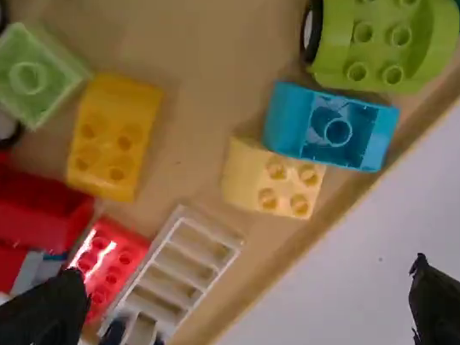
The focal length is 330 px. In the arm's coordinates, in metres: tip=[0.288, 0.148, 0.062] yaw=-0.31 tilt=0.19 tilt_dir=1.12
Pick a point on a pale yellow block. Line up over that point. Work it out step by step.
Pale yellow block: at (276, 179)
Going straight down, the gripper lands at: (245, 194)
Error right in the image ≈ 0.016 m
Error up in the image ≈ 0.007 m
Image right, in the arm's axes = (cos(yaw), sin(yaw)) = (cos(-0.31), sin(-0.31)) = (0.952, -0.305)
Image up, in the arm's axes = (-sin(yaw), cos(yaw)) = (0.305, 0.952)
Move = error right * image right + error up * image up = 0.016 * (0.952, -0.305) + 0.007 * (0.305, 0.952) = (0.017, 0.002) m
Goal = tip + move = (0.288, 0.148) + (0.017, 0.002) = (0.305, 0.150) m
Length of the move = sqrt(0.017^2 + 0.002^2) = 0.017 m
Lined up to begin with (within 0.02 m)? 0.017 < 0.02, so yes
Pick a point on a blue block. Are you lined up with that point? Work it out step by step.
Blue block: at (329, 125)
Going straight down, the gripper lands at: (245, 194)
Error right in the image ≈ 0.040 m
Error up in the image ≈ 0.034 m
Image right, in the arm's axes = (cos(yaw), sin(yaw)) = (cos(-0.31), sin(-0.31)) = (0.952, -0.305)
Image up, in the arm's axes = (-sin(yaw), cos(yaw)) = (0.305, 0.952)
Move = error right * image right + error up * image up = 0.040 * (0.952, -0.305) + 0.034 * (0.305, 0.952) = (0.048, 0.020) m
Goal = tip + move = (0.288, 0.148) + (0.048, 0.020) = (0.336, 0.168) m
Length of the move = sqrt(0.048^2 + 0.020^2) = 0.052 m
Lined up (within 0.02 m)? 0.052 >= 0.02, so no
